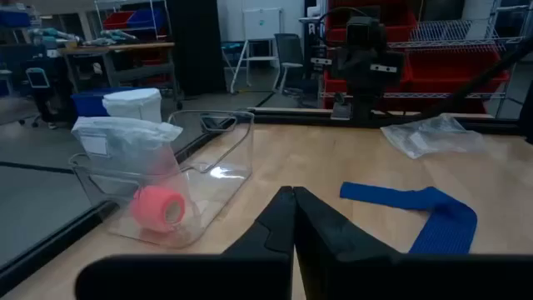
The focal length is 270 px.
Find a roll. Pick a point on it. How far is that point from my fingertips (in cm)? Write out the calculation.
Where the fingertips would meet: pixel (293, 199), depth ≈ 11.0 cm
Roll: pixel (158, 203), depth ≈ 33.5 cm
Ahead = object depth - fingertip depth = 33.5 - 11.0 = 22.5 cm
Right of the fingertips ≈ -14.7 cm
Down from the fingertips ≈ 4.5 cm
Distance = √(ahead² + right² + down²) = √(22.5² + (-14.7)² + 4.5²) = 27.3 cm
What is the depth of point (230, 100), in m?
4.62
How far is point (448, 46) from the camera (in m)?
1.80
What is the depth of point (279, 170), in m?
0.52
